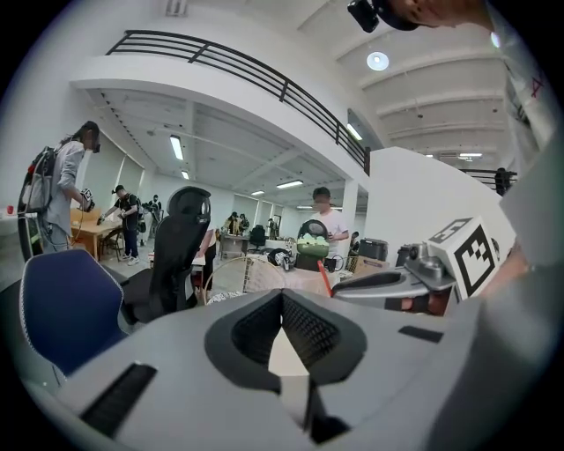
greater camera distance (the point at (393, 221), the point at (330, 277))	The point at (393, 221).
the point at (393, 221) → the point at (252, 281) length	3.55m.
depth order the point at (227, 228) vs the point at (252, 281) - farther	The point at (227, 228).
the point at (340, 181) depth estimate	3.74m.
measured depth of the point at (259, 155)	2.99m.
